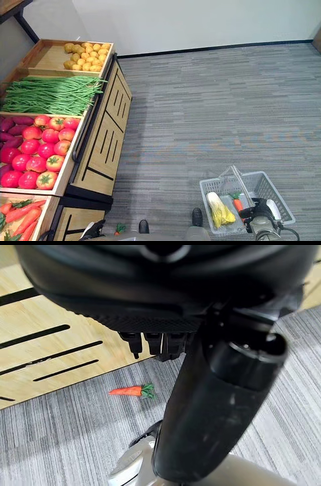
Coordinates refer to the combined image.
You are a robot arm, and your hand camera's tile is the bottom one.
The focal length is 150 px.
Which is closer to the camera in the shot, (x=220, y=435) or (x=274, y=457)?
(x=220, y=435)

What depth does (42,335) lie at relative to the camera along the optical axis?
12.66 inches

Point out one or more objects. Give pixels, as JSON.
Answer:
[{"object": "wooden stand", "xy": [50, 345]}, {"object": "small carrot", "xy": [131, 391]}]

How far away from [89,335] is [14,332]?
13.4cm

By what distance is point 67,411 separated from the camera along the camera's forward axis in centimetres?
67.9

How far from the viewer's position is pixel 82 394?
27.54 inches

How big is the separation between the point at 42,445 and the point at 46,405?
0.547 feet

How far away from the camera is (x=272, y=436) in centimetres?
65.0

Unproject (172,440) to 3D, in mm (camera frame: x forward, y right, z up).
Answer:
(77, 3, -35)

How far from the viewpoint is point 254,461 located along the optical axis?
0.616 m

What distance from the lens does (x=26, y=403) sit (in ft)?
2.230

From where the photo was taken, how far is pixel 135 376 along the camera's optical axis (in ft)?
2.382

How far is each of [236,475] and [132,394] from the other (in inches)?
24.46

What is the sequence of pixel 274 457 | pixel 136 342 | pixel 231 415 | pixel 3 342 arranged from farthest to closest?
pixel 274 457 > pixel 3 342 > pixel 136 342 > pixel 231 415

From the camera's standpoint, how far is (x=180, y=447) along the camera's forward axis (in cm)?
7.6

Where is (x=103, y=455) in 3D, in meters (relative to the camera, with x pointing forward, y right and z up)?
(0.635, -0.267, -0.350)

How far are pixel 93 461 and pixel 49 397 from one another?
0.346m

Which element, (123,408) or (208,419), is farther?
(123,408)
